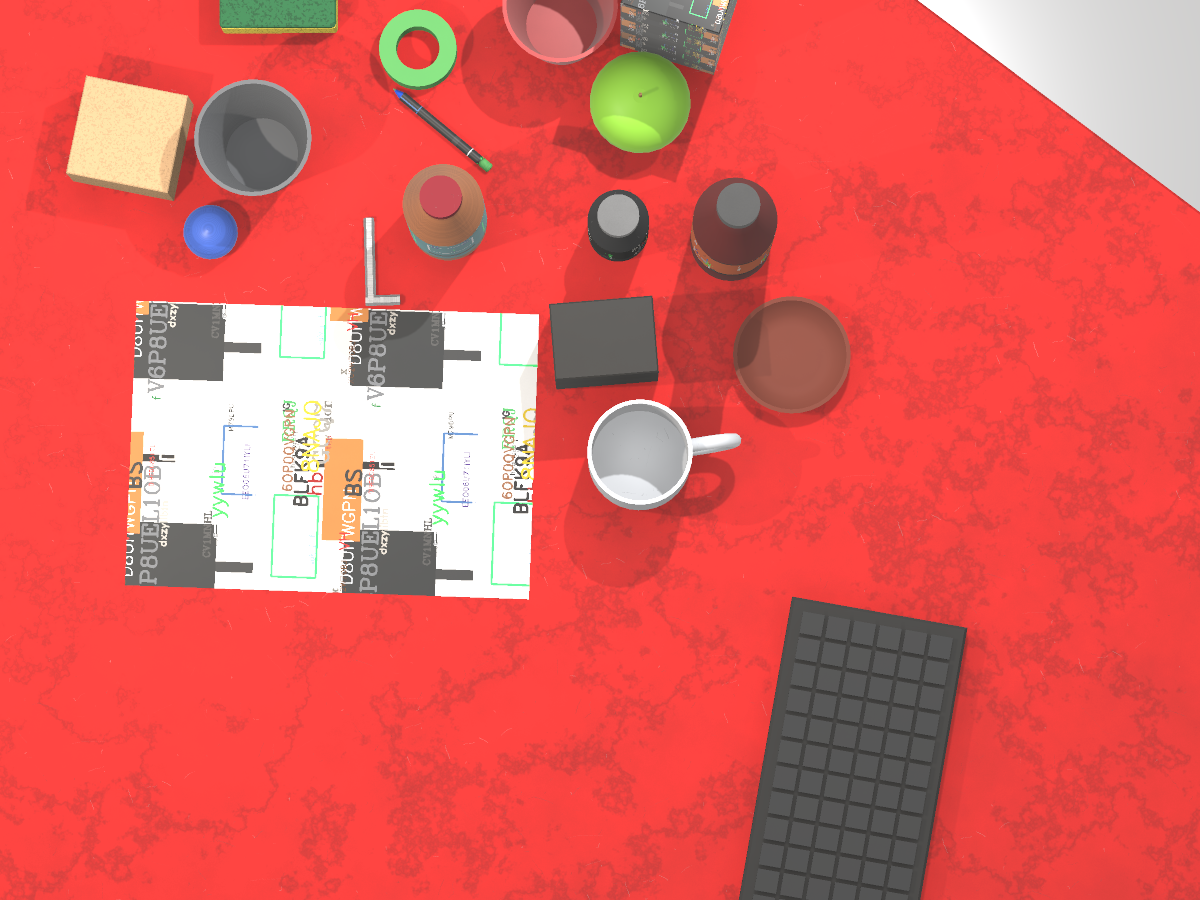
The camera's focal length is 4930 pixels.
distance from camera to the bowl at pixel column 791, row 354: 3.63 m
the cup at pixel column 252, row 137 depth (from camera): 3.64 m
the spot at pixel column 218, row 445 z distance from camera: 3.63 m
